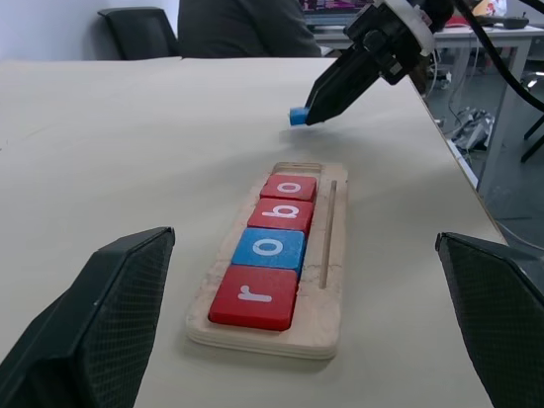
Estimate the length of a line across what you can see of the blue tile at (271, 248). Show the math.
True span ~ 3.0 cm
Endpoints: (238, 243), (304, 253)
Span in the image = sqrt((304 - 238)**2 + (253 - 243)**2) = 67 px
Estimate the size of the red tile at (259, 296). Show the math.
True span ~ 2.9 cm
Endpoints: (217, 292), (293, 301)
Span in the image = sqrt((293 - 217)**2 + (301 - 292)**2) = 77 px
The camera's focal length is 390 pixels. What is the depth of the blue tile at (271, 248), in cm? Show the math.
Depth = focal length * true span / span in the image = 390 * 3.0 / 67 = 17.5 cm
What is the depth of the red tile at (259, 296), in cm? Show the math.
Depth = focal length * true span / span in the image = 390 * 2.9 / 77 = 14.7 cm
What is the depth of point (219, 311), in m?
0.140
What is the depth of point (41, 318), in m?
0.061
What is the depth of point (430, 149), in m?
0.288
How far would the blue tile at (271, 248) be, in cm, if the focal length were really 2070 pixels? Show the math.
Depth = focal length * true span / span in the image = 2070 * 3.0 / 67 = 92.7 cm
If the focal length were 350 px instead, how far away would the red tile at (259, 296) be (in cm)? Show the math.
Depth = focal length * true span / span in the image = 350 * 2.9 / 77 = 13.2 cm
